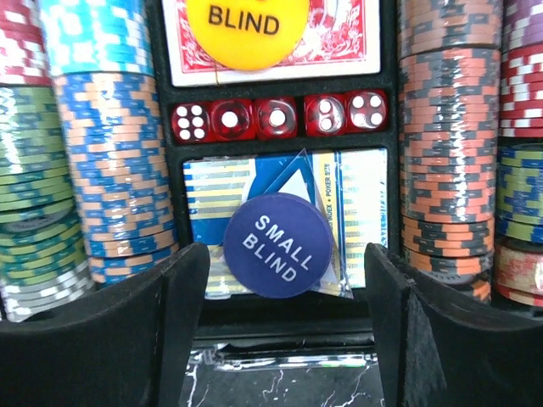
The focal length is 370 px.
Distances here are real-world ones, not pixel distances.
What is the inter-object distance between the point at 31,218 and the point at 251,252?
9.5 centimetres

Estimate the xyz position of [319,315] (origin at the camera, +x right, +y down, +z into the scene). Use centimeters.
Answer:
(2.3, 5.3, 17.2)

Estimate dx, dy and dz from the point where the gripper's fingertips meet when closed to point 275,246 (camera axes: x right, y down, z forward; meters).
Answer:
(-0.003, -0.001, 0.010)

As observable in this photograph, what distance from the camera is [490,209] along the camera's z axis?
14.3 cm

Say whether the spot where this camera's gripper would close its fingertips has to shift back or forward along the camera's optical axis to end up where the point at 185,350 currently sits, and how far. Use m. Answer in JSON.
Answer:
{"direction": "back", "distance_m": 0.025}

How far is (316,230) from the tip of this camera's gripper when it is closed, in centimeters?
1.7

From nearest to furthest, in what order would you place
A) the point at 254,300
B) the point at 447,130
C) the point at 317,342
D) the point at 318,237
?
the point at 447,130 < the point at 318,237 < the point at 254,300 < the point at 317,342

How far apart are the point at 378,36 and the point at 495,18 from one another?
0.044 meters

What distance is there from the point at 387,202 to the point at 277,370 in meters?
0.124

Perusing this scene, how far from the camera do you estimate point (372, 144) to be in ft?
0.528

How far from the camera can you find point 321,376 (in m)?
0.215

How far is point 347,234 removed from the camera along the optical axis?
166 mm

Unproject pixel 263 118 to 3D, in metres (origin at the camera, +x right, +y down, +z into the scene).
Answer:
(-0.003, -0.037, 0.161)

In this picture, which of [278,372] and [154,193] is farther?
[278,372]

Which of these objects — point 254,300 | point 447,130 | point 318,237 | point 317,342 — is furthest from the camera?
point 317,342

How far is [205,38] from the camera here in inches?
5.91

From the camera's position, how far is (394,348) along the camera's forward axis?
9.9cm

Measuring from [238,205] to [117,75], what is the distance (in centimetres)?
7.1

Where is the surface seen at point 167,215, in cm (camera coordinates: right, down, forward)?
(-4.6, 0.6, 17.0)

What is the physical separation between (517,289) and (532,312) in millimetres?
12

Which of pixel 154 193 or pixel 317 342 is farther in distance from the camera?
pixel 317 342

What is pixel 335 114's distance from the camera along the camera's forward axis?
0.157m

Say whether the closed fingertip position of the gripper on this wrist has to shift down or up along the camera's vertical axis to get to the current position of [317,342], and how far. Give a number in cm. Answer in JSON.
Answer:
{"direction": "down", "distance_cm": 6.1}

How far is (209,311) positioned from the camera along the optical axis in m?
0.179

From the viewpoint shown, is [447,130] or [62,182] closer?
[447,130]

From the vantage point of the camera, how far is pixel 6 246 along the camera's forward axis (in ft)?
0.548

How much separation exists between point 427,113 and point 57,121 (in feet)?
0.511
